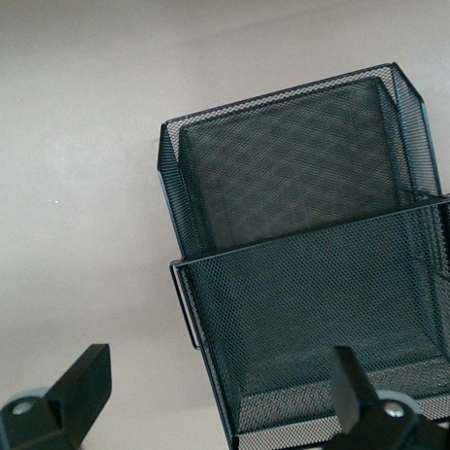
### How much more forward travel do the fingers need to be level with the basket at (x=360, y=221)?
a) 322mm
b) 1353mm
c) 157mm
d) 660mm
c

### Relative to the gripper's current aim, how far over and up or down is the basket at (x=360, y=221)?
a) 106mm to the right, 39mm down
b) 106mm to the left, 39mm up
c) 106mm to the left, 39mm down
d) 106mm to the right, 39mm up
d

